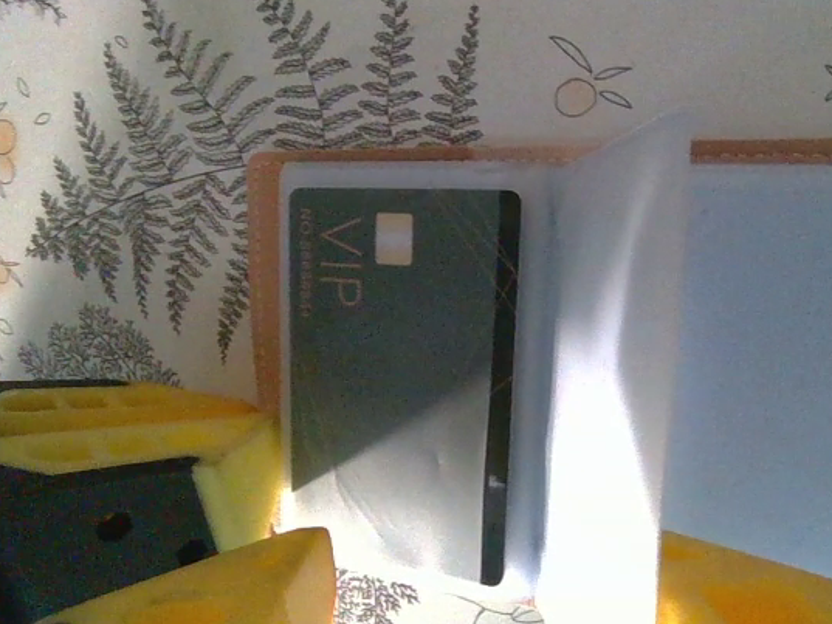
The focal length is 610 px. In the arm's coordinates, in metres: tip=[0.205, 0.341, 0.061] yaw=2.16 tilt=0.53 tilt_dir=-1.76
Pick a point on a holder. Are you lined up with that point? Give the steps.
Holder: at (829, 150)
Going straight down, the gripper lands at: (536, 481)
Gap right in the image: about 0.054 m
Gap up in the image: about 0.065 m
Image right, in the arm's axes = (cos(yaw), sin(yaw)) = (cos(2.16), sin(2.16)) = (-0.556, 0.831)
Image up, in the arm's axes = (-sin(yaw), cos(yaw)) = (-0.831, -0.556)
Move = gap right * image right + gap up * image up = 0.054 * (-0.556, 0.831) + 0.065 * (-0.831, -0.556) = (-0.084, 0.009) m
New position = tip + move = (0.205, 0.341) + (-0.084, 0.009) = (0.121, 0.350) m
Distance to move = sqrt((-0.084)^2 + 0.009^2) = 0.084 m
Lined up (within 0.02 m)? 0.084 >= 0.02, so no
